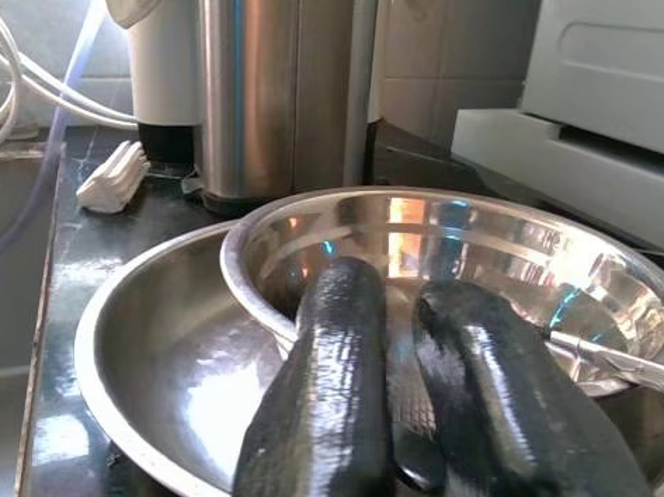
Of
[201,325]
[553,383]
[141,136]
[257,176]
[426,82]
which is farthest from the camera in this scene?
[426,82]

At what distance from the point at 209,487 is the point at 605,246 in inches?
6.62

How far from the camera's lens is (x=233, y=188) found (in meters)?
0.363

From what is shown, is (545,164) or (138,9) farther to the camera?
(545,164)

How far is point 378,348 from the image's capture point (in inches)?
2.80

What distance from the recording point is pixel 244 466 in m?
0.059

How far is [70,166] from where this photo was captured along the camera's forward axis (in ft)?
1.392

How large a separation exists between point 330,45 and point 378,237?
0.156 meters

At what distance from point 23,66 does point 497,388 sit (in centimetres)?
47.1

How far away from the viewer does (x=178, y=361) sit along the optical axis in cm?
20.3

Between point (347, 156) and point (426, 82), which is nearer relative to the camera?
point (347, 156)

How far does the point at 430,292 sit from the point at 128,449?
0.080m

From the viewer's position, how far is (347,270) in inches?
3.68

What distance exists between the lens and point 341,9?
33.4 centimetres

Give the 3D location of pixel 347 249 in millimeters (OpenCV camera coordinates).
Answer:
(6, 0, 237)

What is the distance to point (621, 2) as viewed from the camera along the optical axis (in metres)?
0.431

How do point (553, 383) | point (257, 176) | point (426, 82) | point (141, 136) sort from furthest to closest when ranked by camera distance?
point (426, 82)
point (141, 136)
point (257, 176)
point (553, 383)

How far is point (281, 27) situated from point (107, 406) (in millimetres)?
261

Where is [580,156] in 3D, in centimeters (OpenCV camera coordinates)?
(20.9, -7.7, 47.7)

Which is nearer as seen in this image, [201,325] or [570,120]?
[201,325]

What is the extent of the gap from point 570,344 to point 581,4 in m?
0.402

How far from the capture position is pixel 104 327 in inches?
7.06

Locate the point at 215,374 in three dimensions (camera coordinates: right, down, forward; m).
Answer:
(-0.044, 0.047, 0.205)
